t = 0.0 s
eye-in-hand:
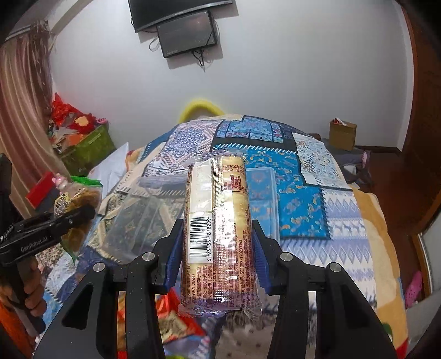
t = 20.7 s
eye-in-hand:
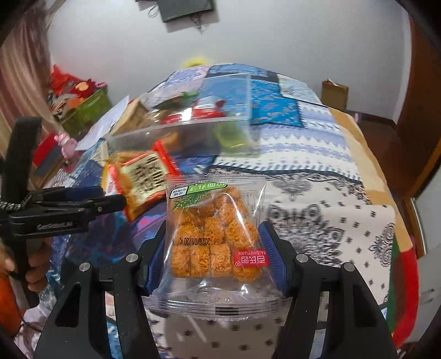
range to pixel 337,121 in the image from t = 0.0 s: 0.88 m
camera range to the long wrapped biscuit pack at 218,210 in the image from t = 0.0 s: 0.10 m
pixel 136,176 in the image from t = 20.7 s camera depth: 0.19 m
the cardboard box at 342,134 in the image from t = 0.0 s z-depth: 0.87 m
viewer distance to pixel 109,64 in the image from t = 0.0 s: 0.99 m
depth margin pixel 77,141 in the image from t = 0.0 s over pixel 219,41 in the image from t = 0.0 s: 0.21 m
